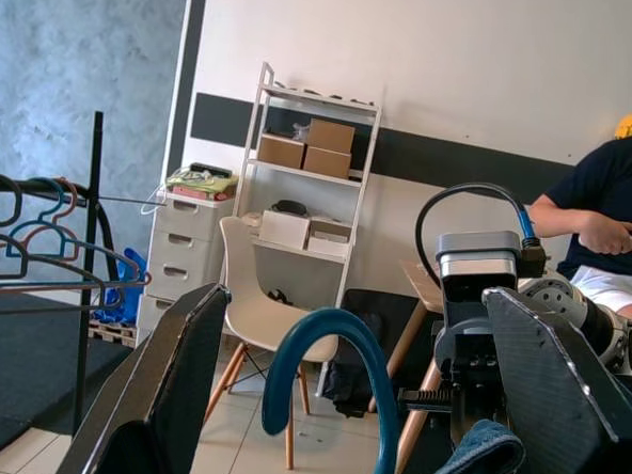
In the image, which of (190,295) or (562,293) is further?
(562,293)

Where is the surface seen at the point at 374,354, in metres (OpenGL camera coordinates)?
(0.017, -0.035, -0.128)

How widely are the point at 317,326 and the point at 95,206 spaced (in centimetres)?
80.4

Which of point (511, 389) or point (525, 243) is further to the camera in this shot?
point (525, 243)

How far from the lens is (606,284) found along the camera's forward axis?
0.944 metres

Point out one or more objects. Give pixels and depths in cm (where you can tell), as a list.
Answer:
- person [612,221]: 91.1 cm
- hook [333,321]
- white chair [254,305]

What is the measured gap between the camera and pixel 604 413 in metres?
0.064

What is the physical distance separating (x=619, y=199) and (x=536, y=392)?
3.598ft

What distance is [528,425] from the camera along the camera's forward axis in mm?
82

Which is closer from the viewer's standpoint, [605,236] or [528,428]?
[528,428]

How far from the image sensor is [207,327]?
9.1 centimetres

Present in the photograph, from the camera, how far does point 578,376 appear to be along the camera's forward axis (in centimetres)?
7.0

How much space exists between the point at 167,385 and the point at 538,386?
0.221ft

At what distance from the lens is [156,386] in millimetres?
69

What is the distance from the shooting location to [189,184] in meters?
1.693

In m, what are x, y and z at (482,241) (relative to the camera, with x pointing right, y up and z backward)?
(0.097, -0.003, -0.251)

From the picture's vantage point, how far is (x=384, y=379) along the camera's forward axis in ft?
0.428

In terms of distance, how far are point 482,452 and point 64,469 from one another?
0.264 ft
